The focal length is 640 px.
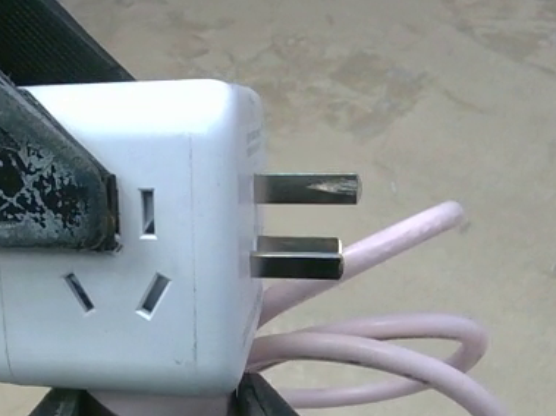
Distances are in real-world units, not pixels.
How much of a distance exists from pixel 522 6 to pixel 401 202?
0.215m

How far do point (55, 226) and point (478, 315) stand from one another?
0.314 m

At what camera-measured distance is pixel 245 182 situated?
0.360 ft

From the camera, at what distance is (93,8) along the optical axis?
63.0 cm

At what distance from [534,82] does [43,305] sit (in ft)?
1.459

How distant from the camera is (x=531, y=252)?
0.391 m

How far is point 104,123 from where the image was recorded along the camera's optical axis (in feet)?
0.333

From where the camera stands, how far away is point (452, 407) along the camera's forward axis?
334 millimetres

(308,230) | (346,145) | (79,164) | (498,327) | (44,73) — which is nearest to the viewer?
(79,164)

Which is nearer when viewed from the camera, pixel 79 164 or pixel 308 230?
pixel 79 164

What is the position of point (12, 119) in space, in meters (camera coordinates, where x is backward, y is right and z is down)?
(-0.092, -0.040, -0.013)

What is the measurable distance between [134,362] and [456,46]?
46.3 cm

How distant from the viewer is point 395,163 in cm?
44.8

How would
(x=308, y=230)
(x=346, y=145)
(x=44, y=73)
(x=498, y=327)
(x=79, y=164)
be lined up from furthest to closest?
(x=346, y=145)
(x=308, y=230)
(x=498, y=327)
(x=44, y=73)
(x=79, y=164)

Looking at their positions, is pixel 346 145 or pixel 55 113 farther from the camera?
pixel 346 145

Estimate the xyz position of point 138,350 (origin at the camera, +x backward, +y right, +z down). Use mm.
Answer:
(-105, -24, 24)

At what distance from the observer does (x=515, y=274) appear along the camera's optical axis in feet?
1.258

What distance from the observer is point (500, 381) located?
1.123ft

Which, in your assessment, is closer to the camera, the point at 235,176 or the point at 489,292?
the point at 235,176

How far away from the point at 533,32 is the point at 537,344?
0.261m

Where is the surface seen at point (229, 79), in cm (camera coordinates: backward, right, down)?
(-52.8, -4.1, -10.3)

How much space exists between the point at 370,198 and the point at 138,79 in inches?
9.30

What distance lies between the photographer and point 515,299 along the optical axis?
0.373 metres
